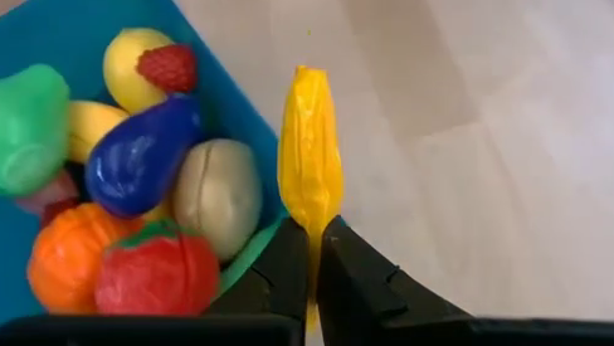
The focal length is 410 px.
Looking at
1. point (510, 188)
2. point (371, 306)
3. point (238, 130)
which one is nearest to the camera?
point (371, 306)

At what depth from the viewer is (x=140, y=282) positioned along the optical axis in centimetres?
13.7

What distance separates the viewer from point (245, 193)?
0.168m

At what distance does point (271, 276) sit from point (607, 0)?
0.268m

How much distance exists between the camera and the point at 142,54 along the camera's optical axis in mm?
179

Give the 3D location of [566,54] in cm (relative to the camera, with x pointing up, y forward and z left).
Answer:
(6.4, 22.8, -13.9)

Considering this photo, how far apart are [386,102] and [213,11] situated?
12.2 centimetres

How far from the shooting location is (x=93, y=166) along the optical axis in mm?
148

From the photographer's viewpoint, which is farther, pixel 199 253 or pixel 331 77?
pixel 331 77

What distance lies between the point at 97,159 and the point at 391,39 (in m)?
0.171

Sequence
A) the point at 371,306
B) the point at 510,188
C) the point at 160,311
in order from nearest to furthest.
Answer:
the point at 371,306 < the point at 160,311 < the point at 510,188

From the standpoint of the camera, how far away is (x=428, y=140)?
0.704 feet

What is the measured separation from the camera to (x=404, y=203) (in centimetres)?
20.4

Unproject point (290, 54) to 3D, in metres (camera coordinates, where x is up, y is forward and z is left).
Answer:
(0.069, 0.236, 0.010)

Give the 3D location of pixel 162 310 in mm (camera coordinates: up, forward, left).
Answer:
(-47, 136, 49)

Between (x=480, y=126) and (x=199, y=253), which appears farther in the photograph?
(x=480, y=126)

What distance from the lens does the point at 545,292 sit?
188mm

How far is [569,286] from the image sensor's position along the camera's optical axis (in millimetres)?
189

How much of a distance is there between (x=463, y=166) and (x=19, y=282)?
207mm

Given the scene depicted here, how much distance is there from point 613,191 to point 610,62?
0.073 metres

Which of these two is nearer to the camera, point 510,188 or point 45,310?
point 45,310

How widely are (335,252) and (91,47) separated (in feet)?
0.607

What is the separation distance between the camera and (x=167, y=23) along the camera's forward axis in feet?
0.624
